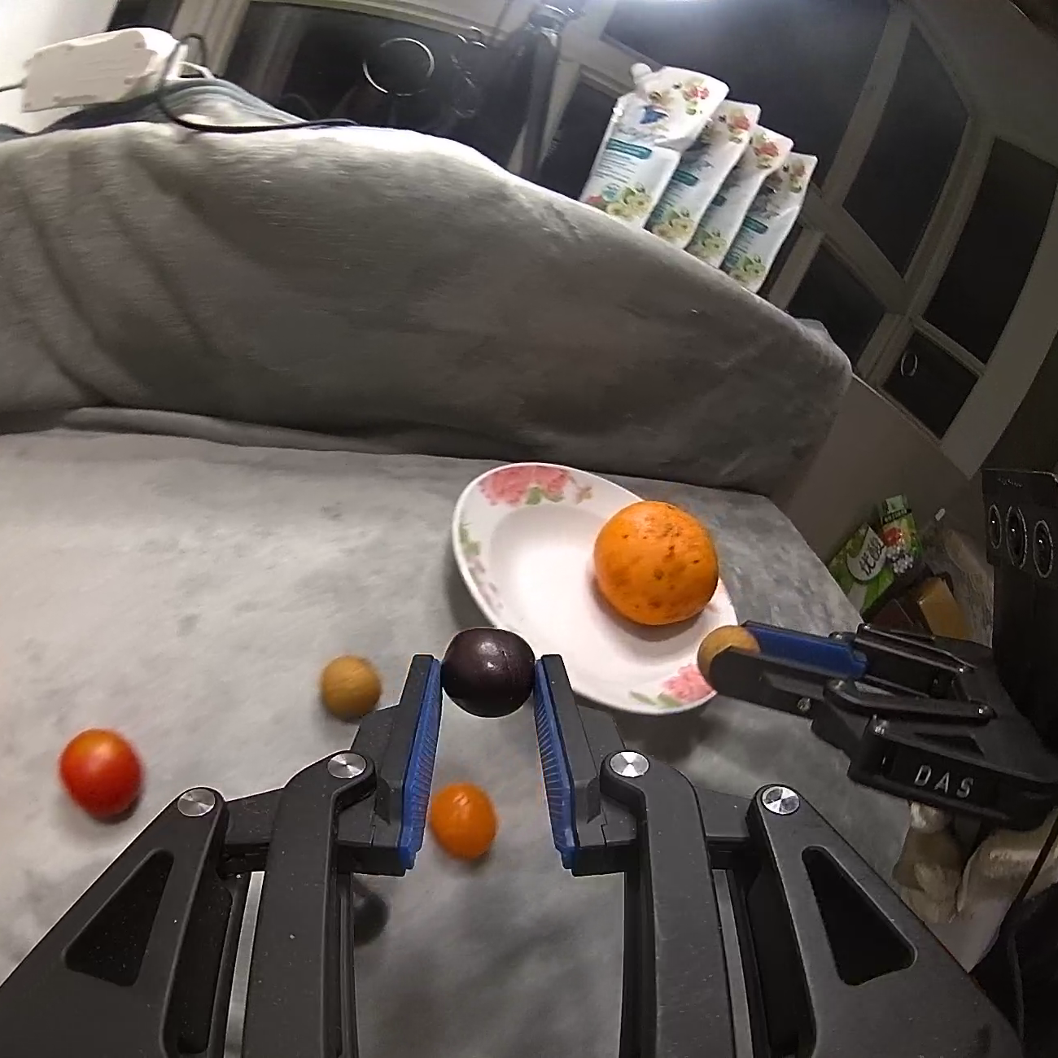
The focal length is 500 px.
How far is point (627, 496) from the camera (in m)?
0.337
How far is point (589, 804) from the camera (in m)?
0.073
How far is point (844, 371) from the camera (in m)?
0.411
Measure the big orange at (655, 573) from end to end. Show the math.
True span ~ 7.0 cm
Edge pixels: (655, 501), (655, 625)
Span in pixels = 625 - 501 = 124 px
